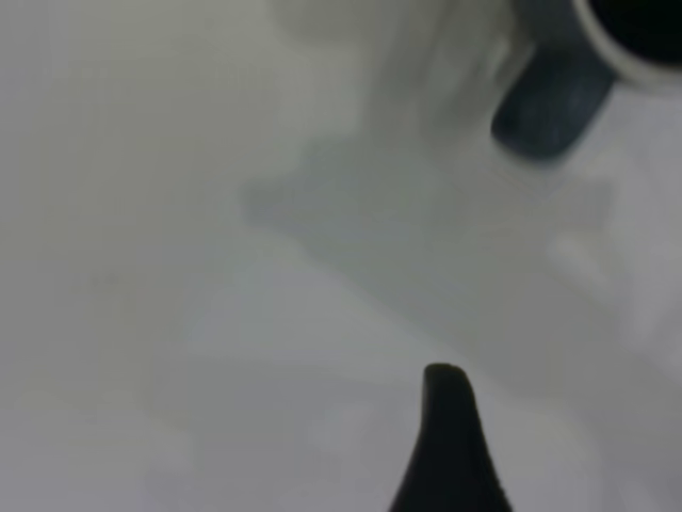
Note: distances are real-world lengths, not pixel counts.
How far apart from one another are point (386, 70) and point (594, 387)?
17.9cm

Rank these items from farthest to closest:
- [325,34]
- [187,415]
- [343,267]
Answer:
[187,415] > [343,267] > [325,34]

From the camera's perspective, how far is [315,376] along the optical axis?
12.81 inches

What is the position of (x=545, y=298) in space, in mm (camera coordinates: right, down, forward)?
(90, 16, 300)

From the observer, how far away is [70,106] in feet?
0.927

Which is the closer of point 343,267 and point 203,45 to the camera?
point 203,45

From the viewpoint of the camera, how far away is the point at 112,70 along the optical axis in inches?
10.86

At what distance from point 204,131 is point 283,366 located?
12.0 cm

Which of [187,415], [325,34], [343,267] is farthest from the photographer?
[187,415]

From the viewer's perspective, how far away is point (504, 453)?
13.17 inches

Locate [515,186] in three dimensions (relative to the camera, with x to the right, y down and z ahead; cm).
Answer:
(7.2, -3.3, 28.2)

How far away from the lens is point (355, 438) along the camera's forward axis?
338 mm

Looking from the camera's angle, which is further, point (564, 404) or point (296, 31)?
point (564, 404)

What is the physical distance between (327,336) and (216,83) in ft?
0.416

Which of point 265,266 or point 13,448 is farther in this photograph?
point 13,448

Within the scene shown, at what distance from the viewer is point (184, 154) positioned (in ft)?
0.943

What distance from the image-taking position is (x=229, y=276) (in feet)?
1.011

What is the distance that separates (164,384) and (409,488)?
26.9cm

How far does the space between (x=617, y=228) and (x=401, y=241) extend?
3.68 inches

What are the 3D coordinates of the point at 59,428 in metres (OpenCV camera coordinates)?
(-0.153, 0.087, 0.349)

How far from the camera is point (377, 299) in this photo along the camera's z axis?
0.307 m

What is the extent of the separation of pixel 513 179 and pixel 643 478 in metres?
0.173

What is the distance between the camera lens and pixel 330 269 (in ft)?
0.994
